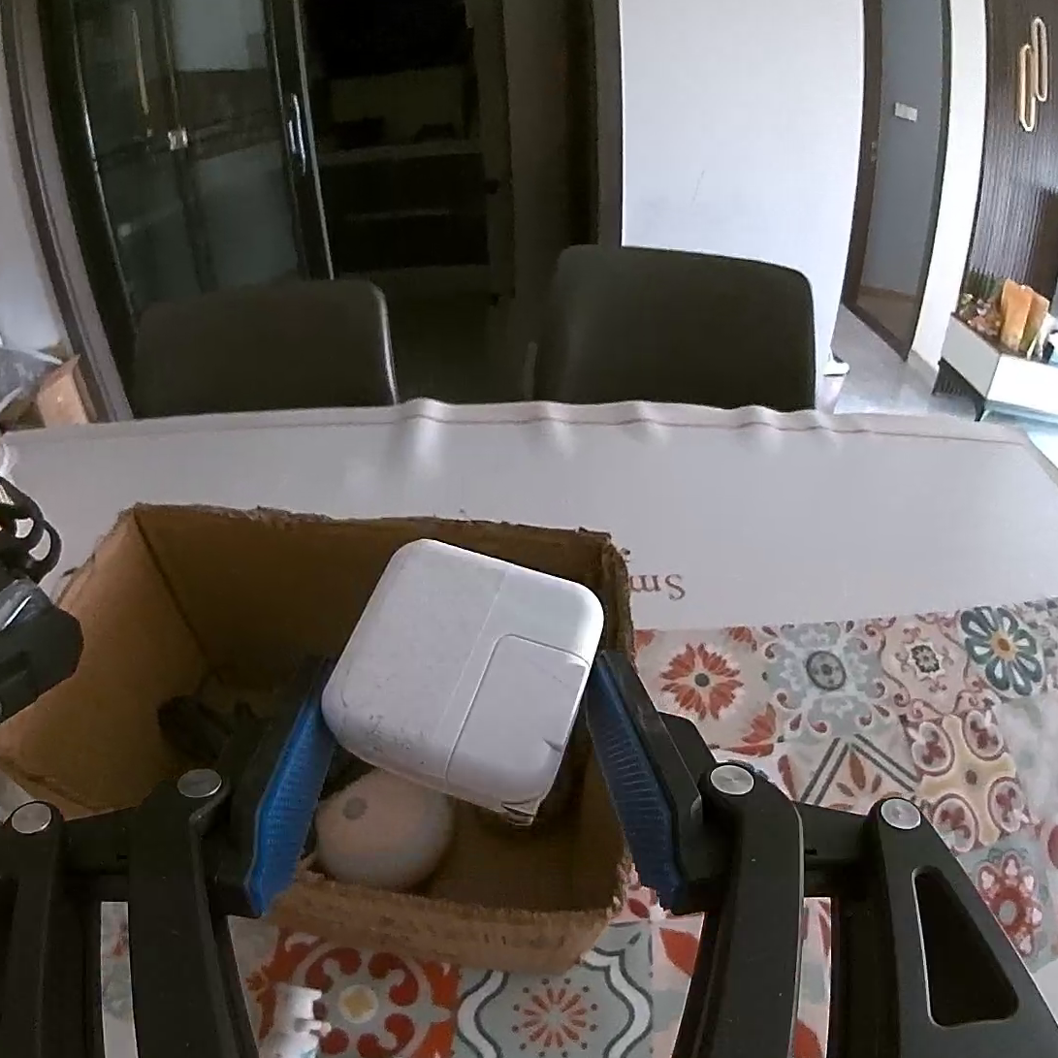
If the photo were flipped vertically, which side would the brown cardboard box at [180, 595] be on, right or left?
left
Turning the camera which way, right or left, would fail to move the brown cardboard box at [180, 595] toward the centre of the frame?
right
